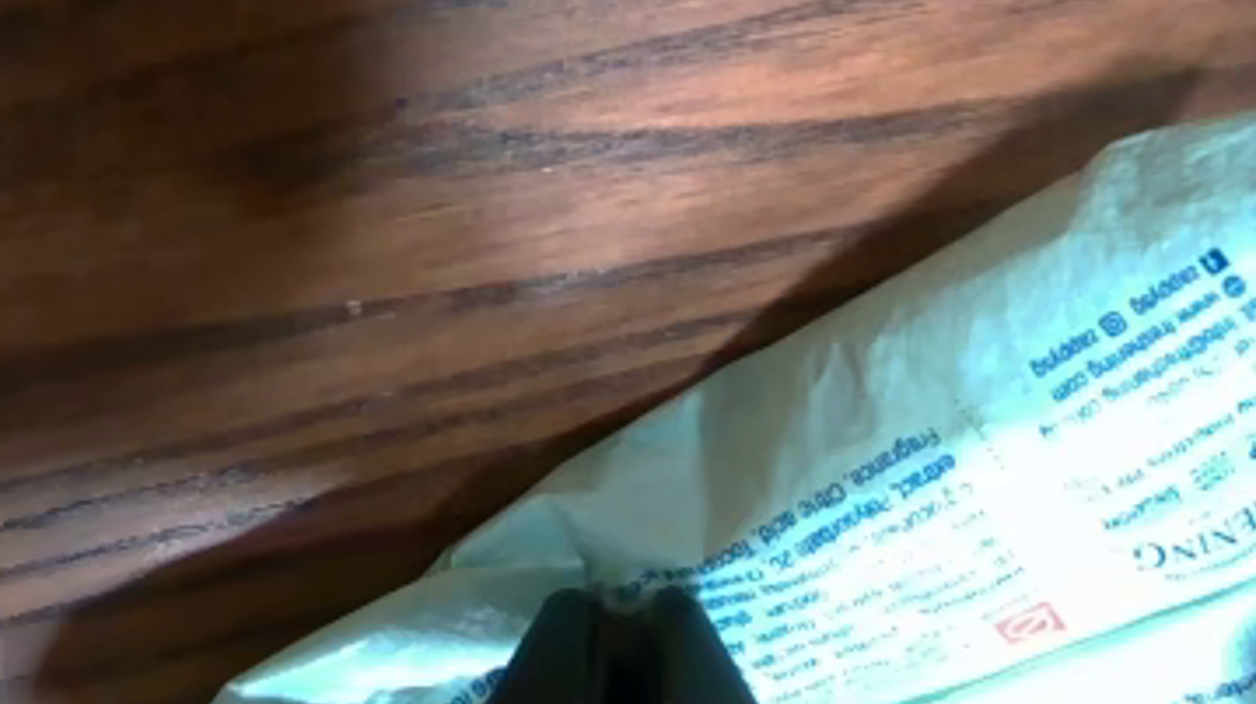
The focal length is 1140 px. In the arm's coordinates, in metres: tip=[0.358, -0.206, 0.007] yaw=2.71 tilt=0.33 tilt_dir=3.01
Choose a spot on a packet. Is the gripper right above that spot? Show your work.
Packet: at (1051, 530)
Going straight down, the gripper lands at: (562, 545)
Error right in the picture ≈ 0.034 m
Error up in the picture ≈ 0.011 m
Picture right, in the arm's axes = (cos(yaw), sin(yaw)) = (cos(2.71), sin(2.71)) = (-0.908, 0.418)
Picture up, in the arm's axes = (-sin(yaw), cos(yaw)) = (-0.418, -0.908)
Move = error right × picture right + error up × picture up = 0.034 × (-0.908, 0.418) + 0.011 × (-0.418, -0.908) = (-0.035, 0.004) m
Goal = tip + move = (0.358, -0.206) + (-0.035, 0.004) = (0.323, -0.202) m
Distance to move = √((-0.035)² + 0.004²) = 0.035 m
Lined up (within 0.02 m)? 0.035 ≥ 0.02, so no
